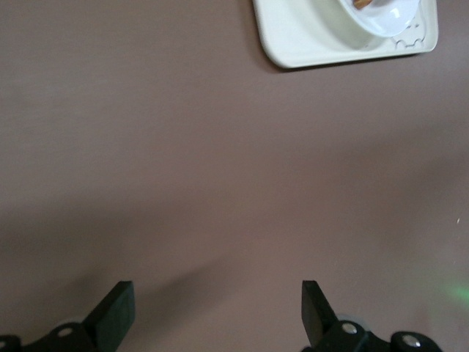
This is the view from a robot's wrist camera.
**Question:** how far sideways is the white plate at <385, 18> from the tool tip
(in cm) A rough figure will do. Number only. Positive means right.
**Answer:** +21

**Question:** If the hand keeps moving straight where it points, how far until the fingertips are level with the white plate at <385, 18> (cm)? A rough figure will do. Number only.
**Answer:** 24

